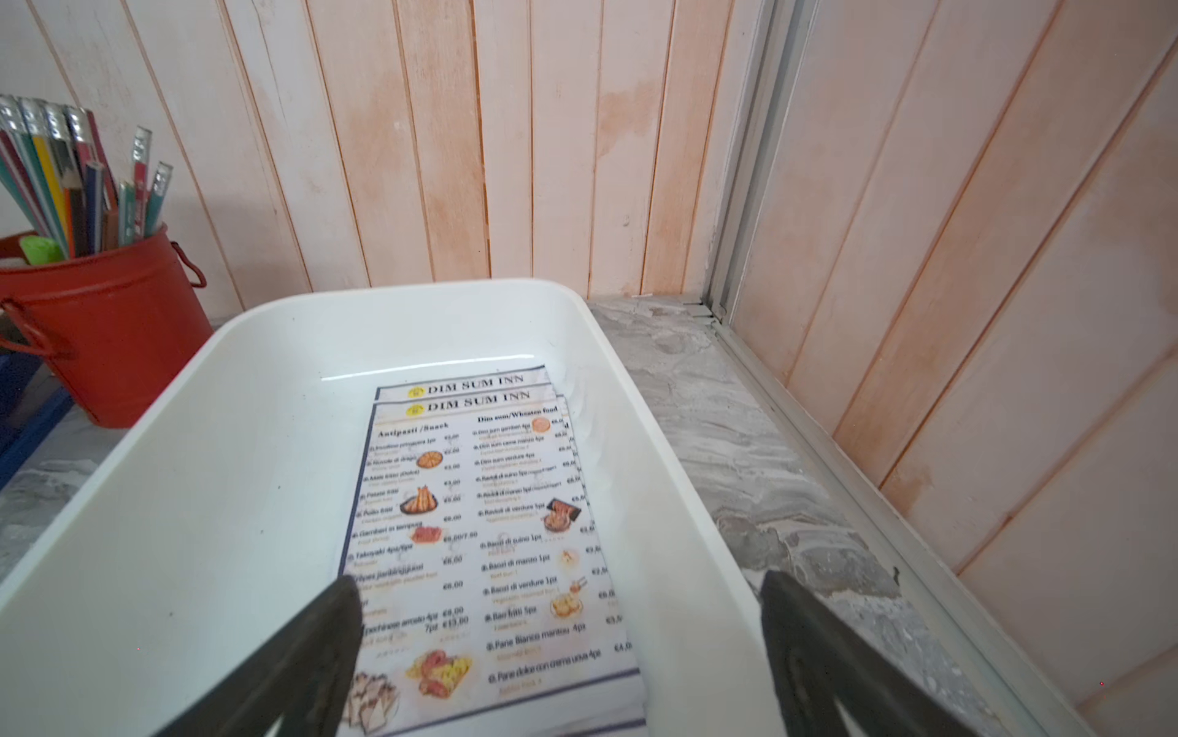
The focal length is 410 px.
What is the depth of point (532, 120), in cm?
40.8
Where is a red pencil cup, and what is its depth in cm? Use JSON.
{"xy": [108, 315], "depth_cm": 26.7}
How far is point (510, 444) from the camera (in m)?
0.290
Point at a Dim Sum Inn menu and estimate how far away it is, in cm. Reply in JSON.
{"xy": [497, 643], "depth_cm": 19.0}
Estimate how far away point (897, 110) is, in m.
0.294
